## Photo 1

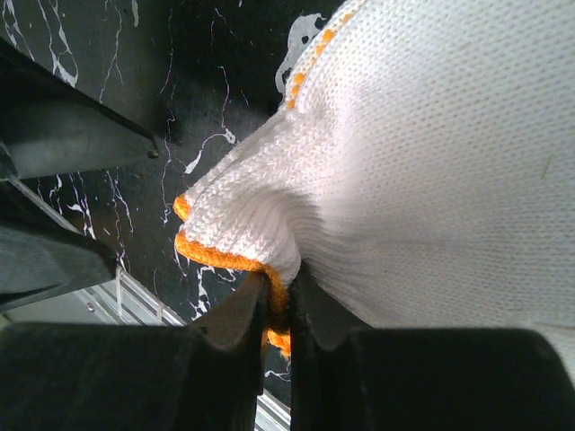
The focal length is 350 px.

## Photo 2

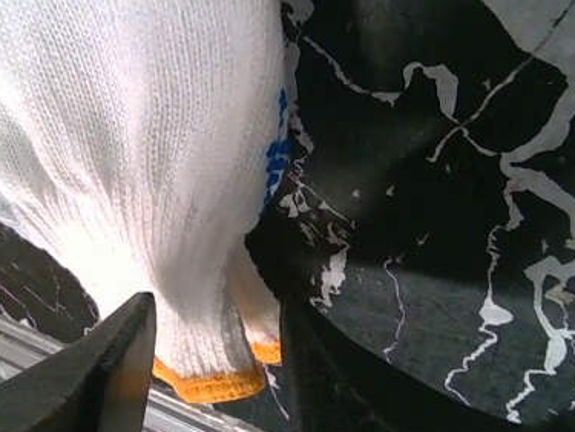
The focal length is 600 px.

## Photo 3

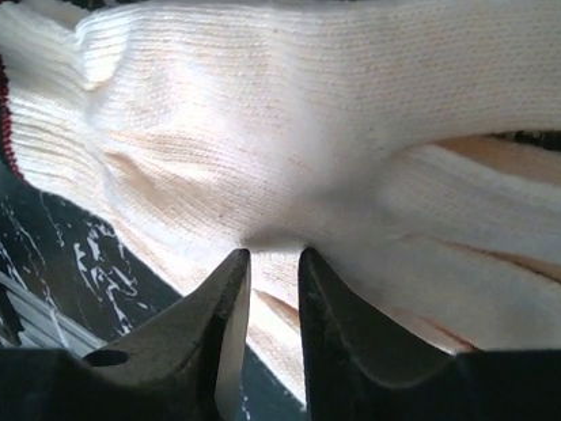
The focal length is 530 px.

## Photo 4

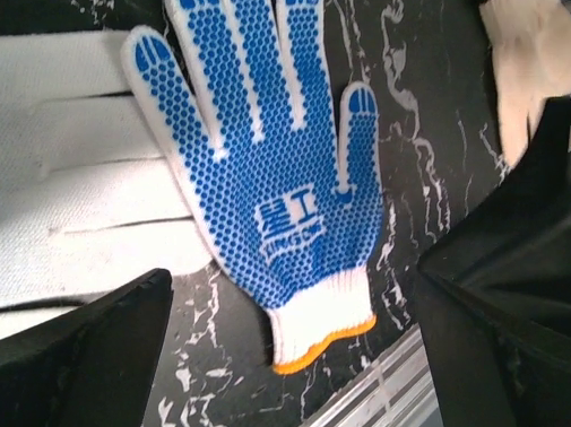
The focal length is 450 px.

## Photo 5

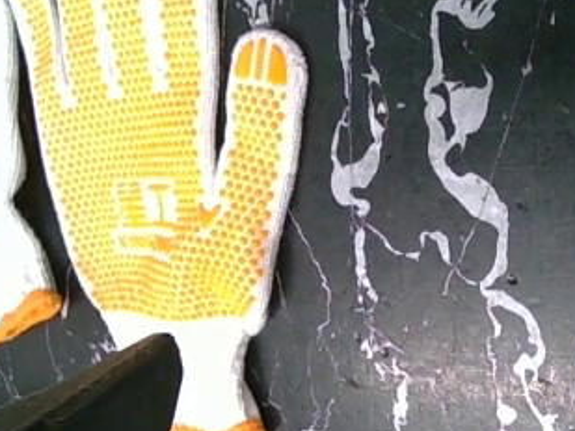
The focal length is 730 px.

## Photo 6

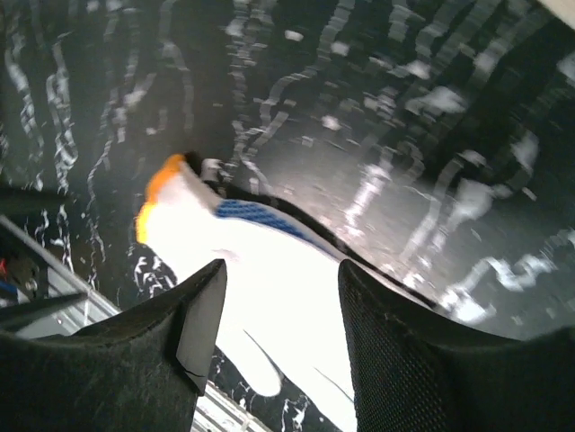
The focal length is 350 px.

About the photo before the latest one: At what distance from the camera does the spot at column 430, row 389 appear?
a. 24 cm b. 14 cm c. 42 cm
a
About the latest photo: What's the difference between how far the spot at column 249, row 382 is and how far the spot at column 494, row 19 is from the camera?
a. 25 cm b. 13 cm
b
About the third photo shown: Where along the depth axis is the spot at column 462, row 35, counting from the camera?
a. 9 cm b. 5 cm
a
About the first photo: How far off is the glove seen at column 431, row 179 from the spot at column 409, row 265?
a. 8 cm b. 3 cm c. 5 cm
b
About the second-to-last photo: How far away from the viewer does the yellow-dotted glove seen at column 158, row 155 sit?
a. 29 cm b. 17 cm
a
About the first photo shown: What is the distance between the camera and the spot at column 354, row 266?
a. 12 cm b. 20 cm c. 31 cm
a
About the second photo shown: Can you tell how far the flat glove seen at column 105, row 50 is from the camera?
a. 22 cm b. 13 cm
b
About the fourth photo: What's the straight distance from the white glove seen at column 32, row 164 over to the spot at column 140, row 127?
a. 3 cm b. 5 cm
b
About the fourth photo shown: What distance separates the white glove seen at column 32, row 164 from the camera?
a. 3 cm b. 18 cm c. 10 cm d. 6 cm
b
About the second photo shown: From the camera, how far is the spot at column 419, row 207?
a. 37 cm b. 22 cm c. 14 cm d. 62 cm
c
